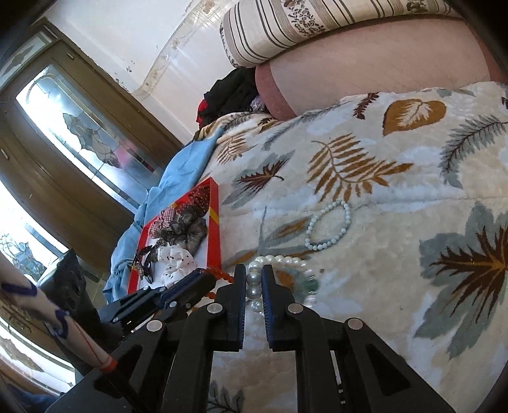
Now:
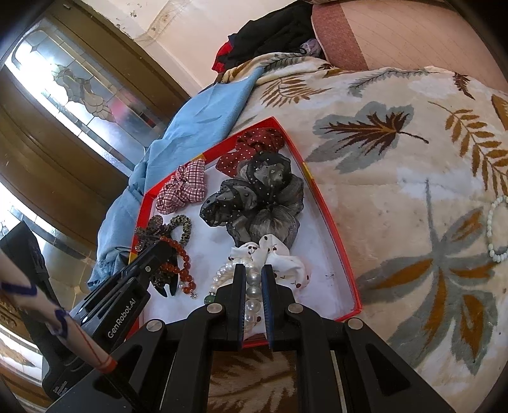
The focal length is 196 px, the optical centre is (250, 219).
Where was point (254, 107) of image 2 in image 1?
[212, 164]
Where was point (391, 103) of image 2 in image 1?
[282, 152]
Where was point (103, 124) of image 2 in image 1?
[111, 170]
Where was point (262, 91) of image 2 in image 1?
[219, 149]
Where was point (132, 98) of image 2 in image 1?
[134, 147]
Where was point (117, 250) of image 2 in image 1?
[126, 262]
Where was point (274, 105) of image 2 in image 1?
[222, 162]
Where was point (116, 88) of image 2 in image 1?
[120, 138]
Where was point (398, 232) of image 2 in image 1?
[245, 238]
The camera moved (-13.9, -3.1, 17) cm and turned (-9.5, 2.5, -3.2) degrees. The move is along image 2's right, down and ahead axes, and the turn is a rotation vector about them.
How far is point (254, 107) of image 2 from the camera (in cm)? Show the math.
In image 1: (212, 164)
Lens distortion: too large to triangulate
Depth by eye ≈ 36.9 cm
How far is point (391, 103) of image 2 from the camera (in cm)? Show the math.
In image 1: (282, 152)
Lens distortion: too large to triangulate
Depth by eye ≈ 18.4 cm
